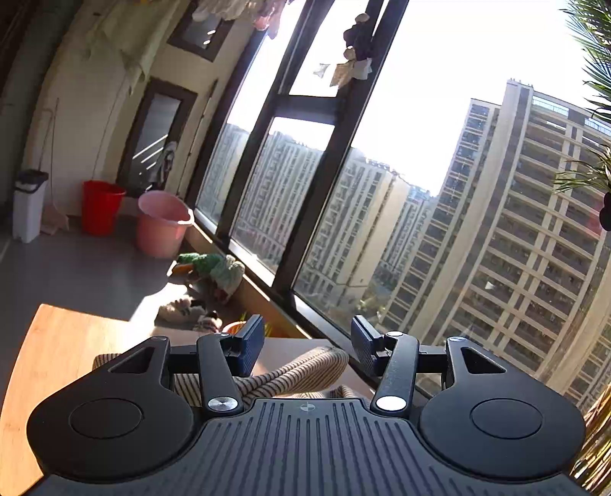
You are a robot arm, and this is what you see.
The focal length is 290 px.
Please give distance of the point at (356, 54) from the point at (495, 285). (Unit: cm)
about 112.5 centimetres
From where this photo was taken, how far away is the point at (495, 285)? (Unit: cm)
about 81.5 centimetres
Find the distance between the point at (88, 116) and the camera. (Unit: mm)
about 1387 millimetres
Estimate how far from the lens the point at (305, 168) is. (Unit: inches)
about 57.0 inches
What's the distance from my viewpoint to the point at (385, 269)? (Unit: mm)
about 1126 millimetres
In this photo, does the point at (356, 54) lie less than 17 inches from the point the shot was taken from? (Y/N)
N
